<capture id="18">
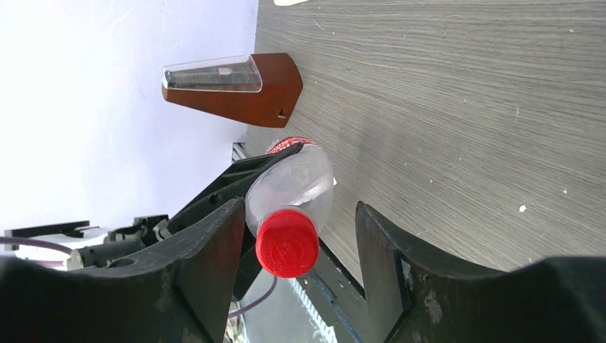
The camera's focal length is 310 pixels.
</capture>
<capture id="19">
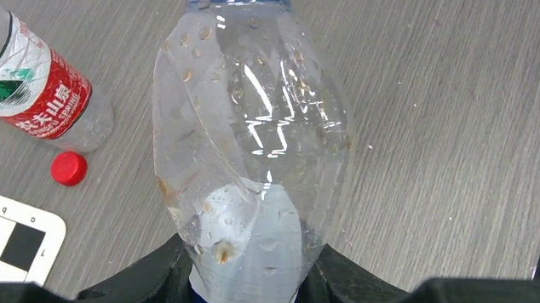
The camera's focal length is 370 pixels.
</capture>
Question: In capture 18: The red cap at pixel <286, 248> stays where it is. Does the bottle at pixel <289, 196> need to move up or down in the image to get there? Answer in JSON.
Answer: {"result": "down"}

